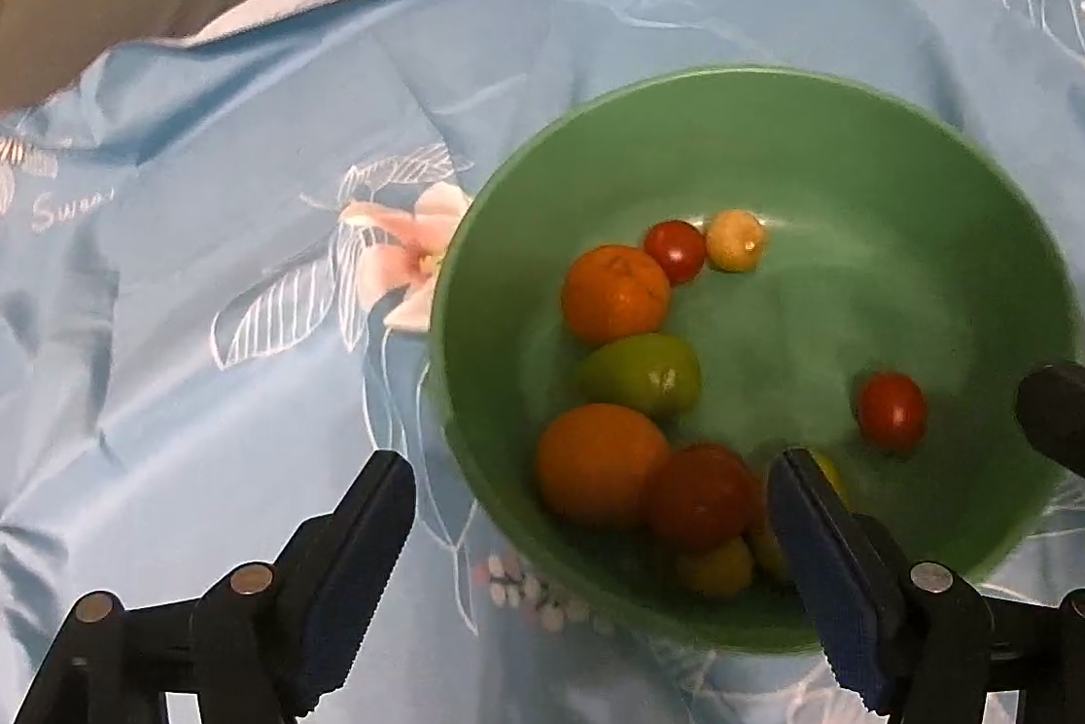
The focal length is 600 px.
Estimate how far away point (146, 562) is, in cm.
20.6
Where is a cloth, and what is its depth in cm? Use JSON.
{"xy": [100, 395], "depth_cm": 22.9}
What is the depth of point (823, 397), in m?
0.220
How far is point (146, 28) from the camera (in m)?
0.340
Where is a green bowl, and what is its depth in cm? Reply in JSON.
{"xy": [904, 254], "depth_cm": 23.1}
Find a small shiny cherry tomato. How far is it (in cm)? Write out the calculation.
Pixel: (678, 245)
Edges: (658, 224), (698, 271)
Apparent size = sqrt((698 - 658)^2 + (271 - 224)^2) = 62 px
Actual size: about 2.6 cm
Distance = focal length * actual size / apparent size = 600 * 2.6 / 62 = 25.2 cm
